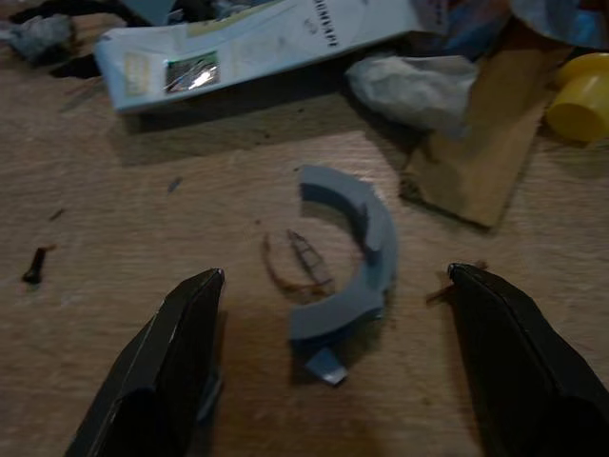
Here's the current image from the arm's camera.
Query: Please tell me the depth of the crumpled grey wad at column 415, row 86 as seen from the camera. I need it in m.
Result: It's 0.138m away.
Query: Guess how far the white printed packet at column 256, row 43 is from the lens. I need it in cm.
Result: Maybe 17.2cm.
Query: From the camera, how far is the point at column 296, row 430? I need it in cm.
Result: It's about 9.4cm away.
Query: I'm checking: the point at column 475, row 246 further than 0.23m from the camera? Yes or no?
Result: No
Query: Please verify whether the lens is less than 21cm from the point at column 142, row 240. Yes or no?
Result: Yes
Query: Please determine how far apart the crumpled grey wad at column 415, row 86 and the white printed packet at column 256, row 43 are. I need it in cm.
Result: 7.7cm or so.
